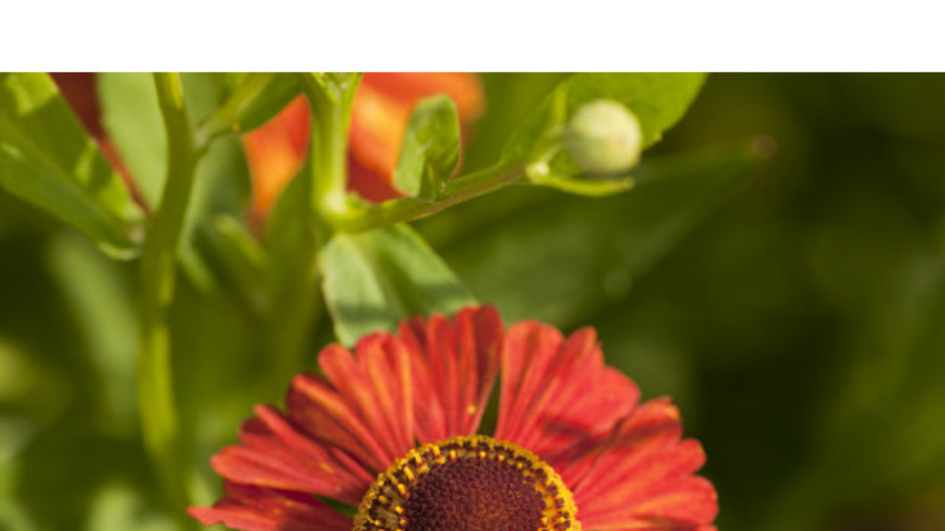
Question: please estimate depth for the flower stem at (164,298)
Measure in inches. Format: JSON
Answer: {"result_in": 9.5}

